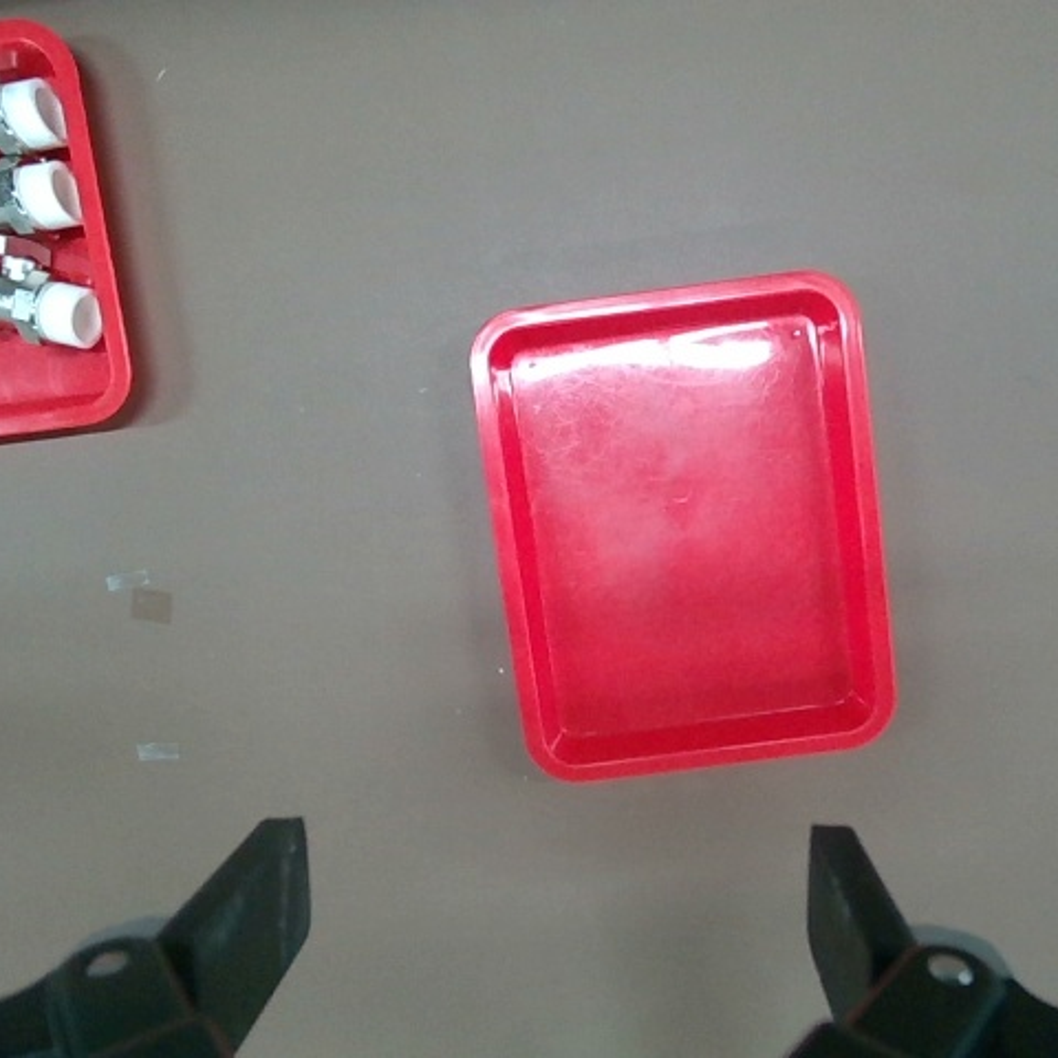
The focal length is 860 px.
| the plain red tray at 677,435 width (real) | 26.1cm |
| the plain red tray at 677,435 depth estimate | 60.6cm |
